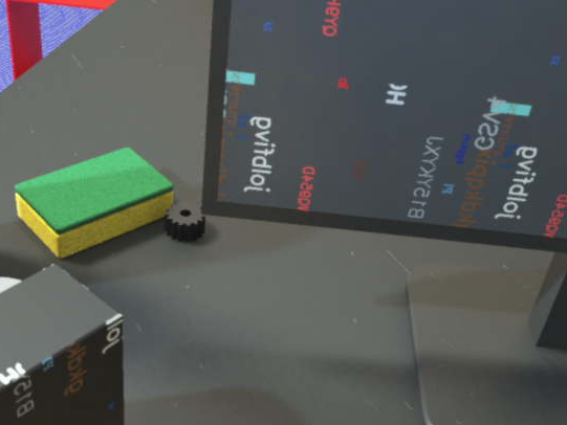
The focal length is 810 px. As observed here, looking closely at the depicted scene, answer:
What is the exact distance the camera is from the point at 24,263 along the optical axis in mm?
572

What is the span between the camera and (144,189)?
607 mm

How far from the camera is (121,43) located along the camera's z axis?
2.800 feet

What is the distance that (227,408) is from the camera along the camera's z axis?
1.604 feet

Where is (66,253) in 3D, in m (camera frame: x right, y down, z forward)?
(-0.153, 0.029, 0.578)

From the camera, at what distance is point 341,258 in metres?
0.612

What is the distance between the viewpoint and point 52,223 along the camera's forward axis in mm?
565

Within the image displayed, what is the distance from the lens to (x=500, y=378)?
0.518m

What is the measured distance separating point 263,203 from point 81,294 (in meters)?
0.181

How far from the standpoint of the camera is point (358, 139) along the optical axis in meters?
0.440

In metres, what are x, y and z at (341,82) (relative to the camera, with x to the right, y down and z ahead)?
(0.030, -0.067, 0.420)

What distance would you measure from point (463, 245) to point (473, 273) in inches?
1.83
